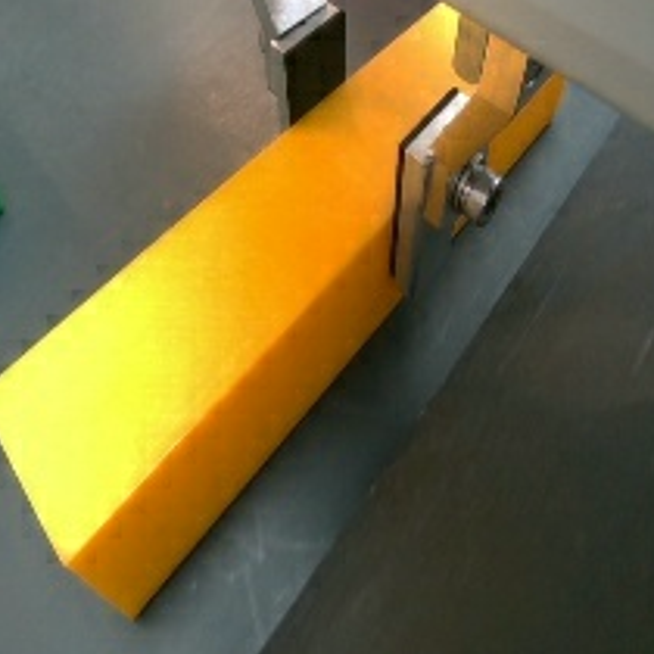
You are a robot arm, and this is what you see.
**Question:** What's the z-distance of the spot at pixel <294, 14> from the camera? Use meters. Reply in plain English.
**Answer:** Maybe 0.128 m.

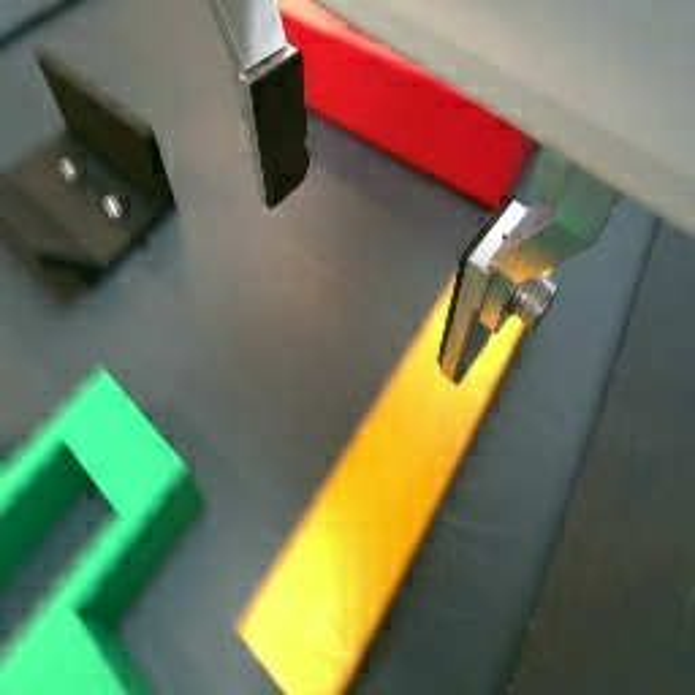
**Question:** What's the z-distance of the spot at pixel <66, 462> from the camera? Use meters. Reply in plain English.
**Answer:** Maybe 0.191 m.

